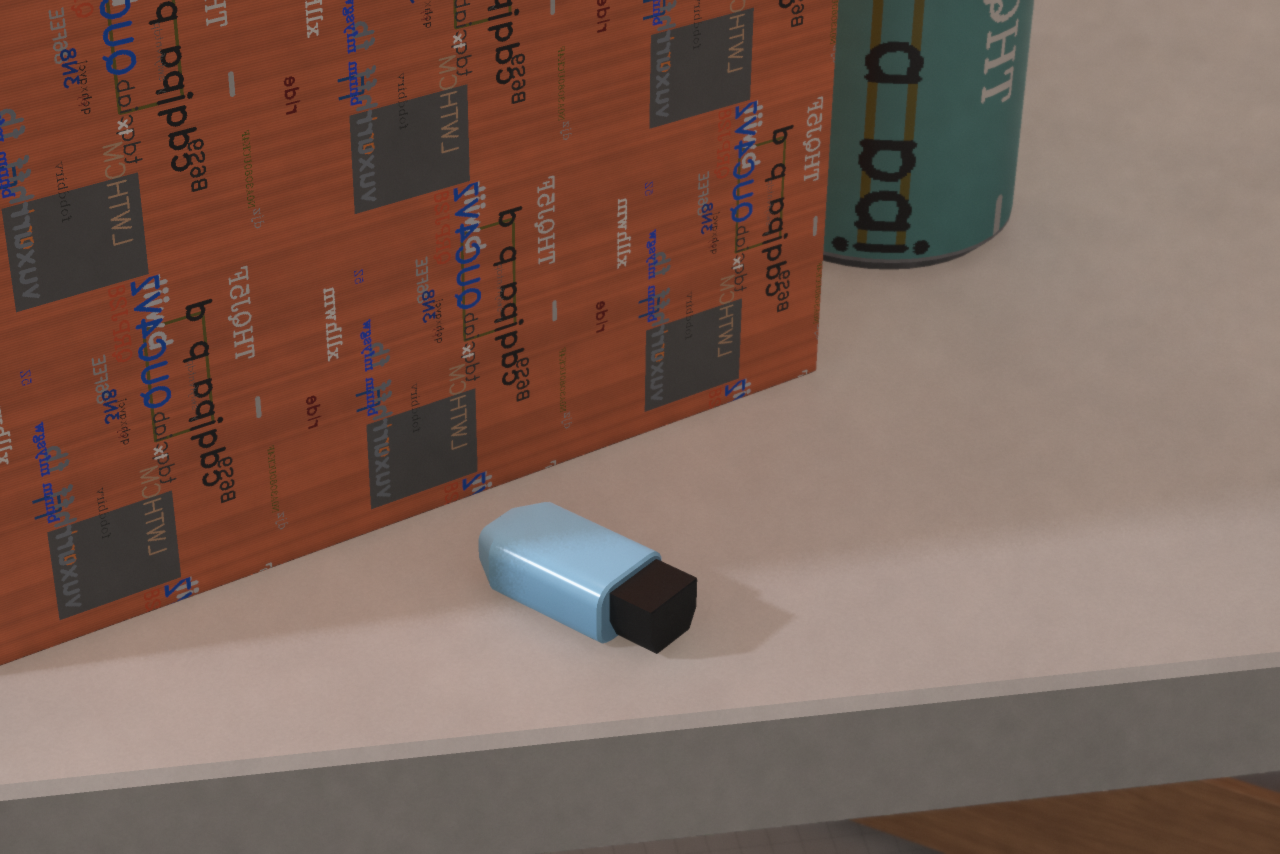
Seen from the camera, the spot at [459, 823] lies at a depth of 18 inches.
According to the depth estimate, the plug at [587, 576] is 18 inches from the camera.
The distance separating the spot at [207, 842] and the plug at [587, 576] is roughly 3 inches.
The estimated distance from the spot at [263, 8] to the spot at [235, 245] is 2 inches.
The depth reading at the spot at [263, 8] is 17 inches.
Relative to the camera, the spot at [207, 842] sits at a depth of 17 inches.
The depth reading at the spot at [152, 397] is 18 inches.
